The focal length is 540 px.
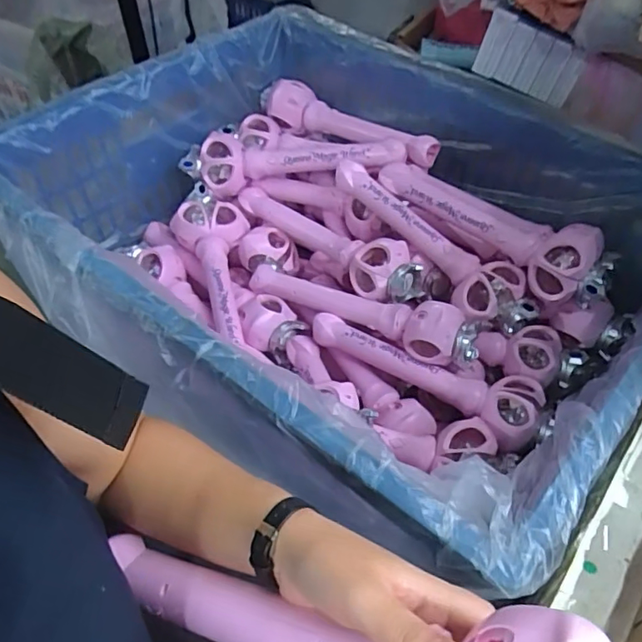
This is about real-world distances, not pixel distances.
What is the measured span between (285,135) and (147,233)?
0.294 m

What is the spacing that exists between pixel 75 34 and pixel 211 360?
3.779 feet

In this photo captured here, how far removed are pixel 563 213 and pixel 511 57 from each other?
242 mm

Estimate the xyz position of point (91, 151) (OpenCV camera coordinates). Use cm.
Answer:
(-34.9, -25.6, 85.8)

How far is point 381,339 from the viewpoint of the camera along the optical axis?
776mm

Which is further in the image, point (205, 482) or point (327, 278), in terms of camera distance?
point (327, 278)

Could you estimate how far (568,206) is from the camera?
80.9 centimetres

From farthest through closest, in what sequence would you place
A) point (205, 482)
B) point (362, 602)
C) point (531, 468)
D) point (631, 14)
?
point (631, 14) > point (531, 468) > point (205, 482) > point (362, 602)

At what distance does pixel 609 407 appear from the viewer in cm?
47.1

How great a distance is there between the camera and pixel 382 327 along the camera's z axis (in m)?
0.770

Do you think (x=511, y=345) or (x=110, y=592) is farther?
(x=511, y=345)

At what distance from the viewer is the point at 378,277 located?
77.8 cm

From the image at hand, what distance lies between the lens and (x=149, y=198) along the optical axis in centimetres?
95.8

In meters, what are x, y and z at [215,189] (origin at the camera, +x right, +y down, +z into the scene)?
(-0.177, -0.218, 0.936)

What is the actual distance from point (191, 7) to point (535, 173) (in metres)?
1.648

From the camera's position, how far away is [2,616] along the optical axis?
21.5 cm

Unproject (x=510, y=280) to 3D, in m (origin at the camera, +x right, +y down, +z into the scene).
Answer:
(0.265, -0.055, 0.754)

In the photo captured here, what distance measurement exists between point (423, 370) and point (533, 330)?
173 millimetres

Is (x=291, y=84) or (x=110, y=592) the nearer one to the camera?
(x=110, y=592)

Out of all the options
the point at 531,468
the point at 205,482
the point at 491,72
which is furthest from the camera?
the point at 491,72

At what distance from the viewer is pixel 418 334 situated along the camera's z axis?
0.724 m

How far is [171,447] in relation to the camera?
1.246 ft

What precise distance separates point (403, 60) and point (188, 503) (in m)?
0.773
